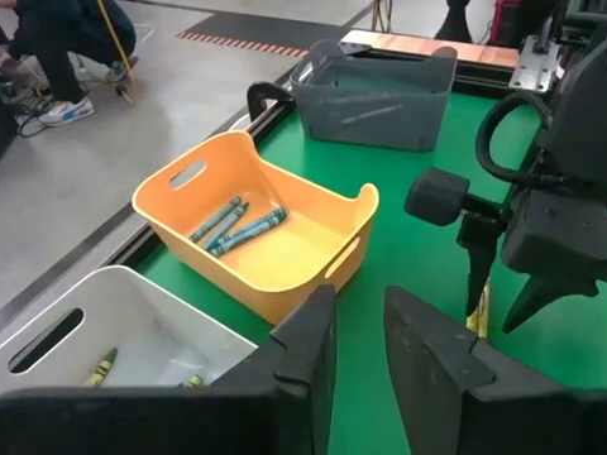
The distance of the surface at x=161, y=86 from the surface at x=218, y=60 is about 0.5 m.
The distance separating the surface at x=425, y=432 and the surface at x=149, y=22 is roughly 4.1 m.
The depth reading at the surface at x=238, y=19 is 3.3 m.
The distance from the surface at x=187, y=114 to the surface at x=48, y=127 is 0.8 m.
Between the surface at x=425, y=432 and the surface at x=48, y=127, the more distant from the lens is the surface at x=48, y=127.
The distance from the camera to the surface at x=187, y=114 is 2.4 m.
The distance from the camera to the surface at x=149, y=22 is 3.5 m.
